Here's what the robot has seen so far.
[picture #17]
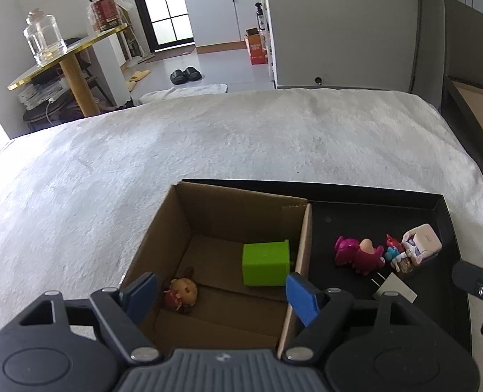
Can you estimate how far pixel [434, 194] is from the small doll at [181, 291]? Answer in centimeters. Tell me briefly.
approx 36.8 cm
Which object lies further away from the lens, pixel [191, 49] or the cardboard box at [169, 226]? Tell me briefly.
Pixel [191, 49] is the more distant one.
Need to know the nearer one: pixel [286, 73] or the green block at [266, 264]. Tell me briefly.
The green block at [266, 264] is the nearer one.
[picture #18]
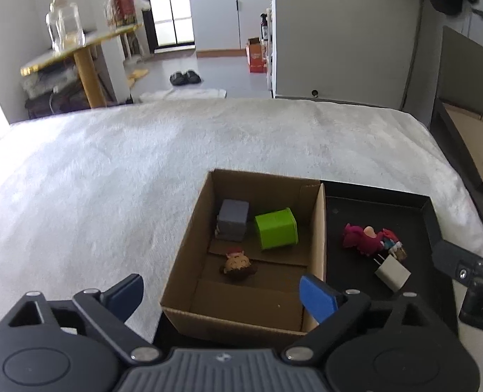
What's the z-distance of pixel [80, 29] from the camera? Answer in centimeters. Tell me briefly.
Depth: 64.7 cm.
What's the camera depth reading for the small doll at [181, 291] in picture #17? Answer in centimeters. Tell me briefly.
26.0 cm or so.
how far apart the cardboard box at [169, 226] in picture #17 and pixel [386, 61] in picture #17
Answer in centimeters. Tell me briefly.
Close to 164.1 cm.
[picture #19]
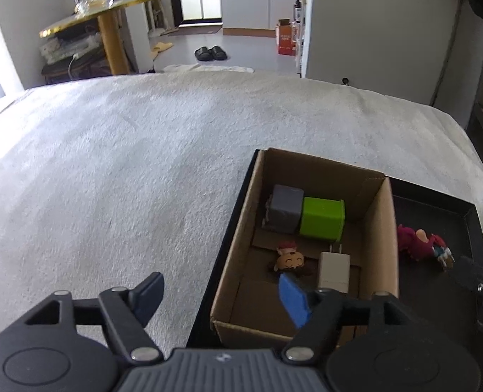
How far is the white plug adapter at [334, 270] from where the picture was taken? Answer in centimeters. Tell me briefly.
I'd say 26.8 cm.
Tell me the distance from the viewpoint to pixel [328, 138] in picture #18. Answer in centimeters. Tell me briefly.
Around 58.2 cm.
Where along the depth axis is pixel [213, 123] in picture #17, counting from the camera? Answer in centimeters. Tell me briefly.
It's roughly 57.5 cm from the lens.
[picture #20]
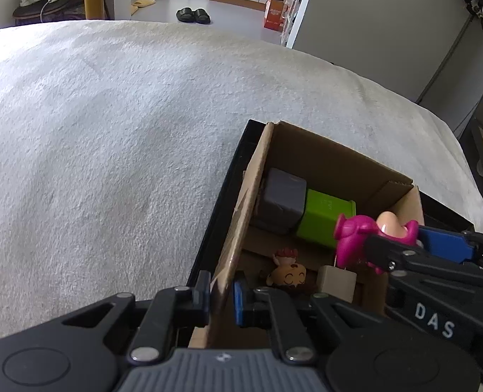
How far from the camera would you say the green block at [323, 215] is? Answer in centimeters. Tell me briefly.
Its depth is about 21.7 cm.
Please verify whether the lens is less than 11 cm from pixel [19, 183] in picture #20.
no
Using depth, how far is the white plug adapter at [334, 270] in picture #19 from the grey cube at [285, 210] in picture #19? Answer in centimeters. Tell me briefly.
It comes to 8.7 cm.
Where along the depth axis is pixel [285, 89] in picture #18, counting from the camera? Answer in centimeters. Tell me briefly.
About 159.1 cm from the camera.
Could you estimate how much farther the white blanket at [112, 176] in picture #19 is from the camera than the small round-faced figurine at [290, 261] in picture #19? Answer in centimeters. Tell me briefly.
Roughly 13.4 cm.
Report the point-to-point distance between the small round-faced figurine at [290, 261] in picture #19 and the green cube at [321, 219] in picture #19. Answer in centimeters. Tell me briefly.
Just about 5.8 cm.
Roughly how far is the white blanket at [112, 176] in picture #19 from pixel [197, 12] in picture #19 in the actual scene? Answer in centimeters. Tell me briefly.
About 306.0 cm.
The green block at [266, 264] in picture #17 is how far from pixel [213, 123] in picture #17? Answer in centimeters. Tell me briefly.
Just about 40.6 cm.
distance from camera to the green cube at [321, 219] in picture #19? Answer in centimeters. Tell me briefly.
Maybe 28.1 cm.
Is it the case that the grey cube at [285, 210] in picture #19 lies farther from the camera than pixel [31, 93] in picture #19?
no
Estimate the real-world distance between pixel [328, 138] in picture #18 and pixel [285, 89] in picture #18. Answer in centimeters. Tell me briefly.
Around 115.1 cm, point to point.
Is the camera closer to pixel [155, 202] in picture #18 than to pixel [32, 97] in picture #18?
yes
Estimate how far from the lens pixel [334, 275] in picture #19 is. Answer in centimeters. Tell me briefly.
Looks like 26.4 cm.
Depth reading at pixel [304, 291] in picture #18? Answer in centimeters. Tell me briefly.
I'd say 12.8 cm.
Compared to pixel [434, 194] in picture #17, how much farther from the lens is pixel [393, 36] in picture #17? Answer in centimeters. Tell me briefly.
83.8 cm more distance.
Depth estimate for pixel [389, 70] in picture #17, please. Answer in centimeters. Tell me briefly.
Its depth is about 132.6 cm.
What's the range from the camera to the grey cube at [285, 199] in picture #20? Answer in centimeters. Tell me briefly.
It's 22.0 cm away.
